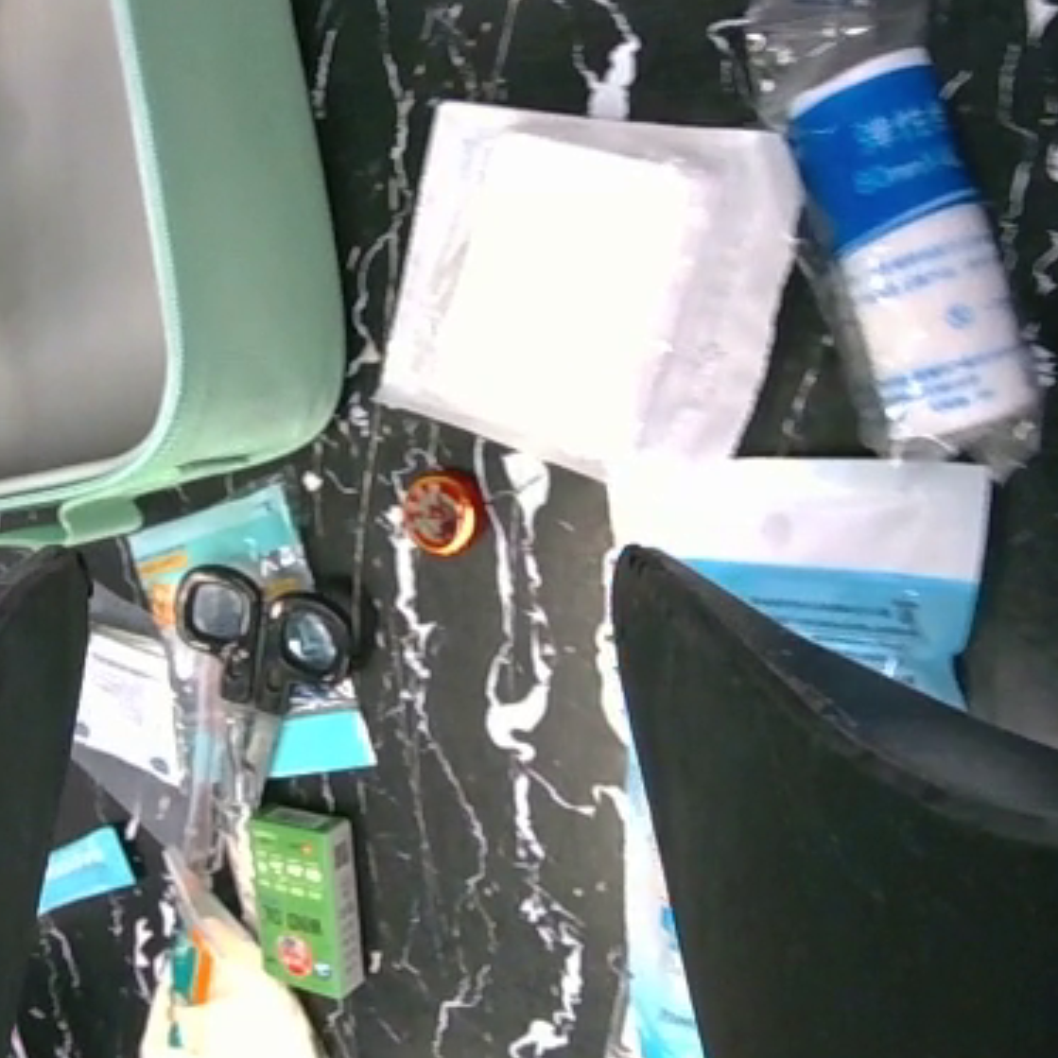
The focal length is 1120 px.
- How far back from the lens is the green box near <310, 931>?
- 37.2 cm
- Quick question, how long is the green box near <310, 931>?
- 6.2 cm
